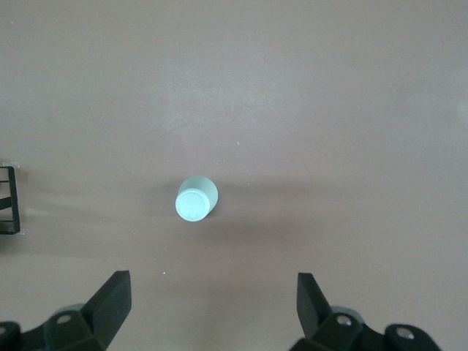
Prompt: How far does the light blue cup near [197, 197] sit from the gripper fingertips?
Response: The gap is 299mm.

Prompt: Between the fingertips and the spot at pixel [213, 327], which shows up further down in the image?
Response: The spot at pixel [213, 327] is further down in the image.

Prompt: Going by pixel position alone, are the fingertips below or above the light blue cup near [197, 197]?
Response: The fingertips appear below the light blue cup near [197, 197] in the frame.

